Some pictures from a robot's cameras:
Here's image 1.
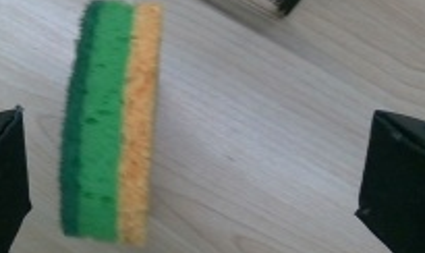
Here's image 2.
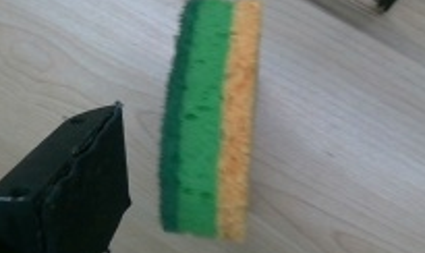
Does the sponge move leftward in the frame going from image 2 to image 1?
yes
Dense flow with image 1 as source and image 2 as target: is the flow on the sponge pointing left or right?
right
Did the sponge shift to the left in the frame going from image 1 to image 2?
no
